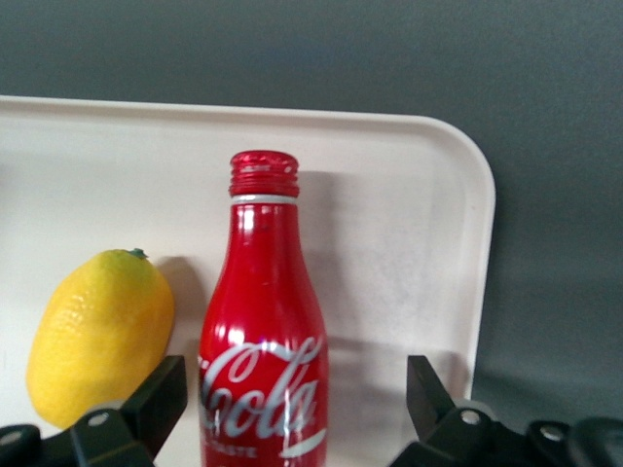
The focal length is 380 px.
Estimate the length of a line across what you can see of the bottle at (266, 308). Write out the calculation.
True size ~ 4.3 cm
Edges: (208, 308), (318, 308)
Size in pixels = 318 - 208 = 110 px
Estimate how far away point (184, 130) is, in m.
0.200
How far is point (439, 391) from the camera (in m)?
0.110
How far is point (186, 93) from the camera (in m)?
0.203
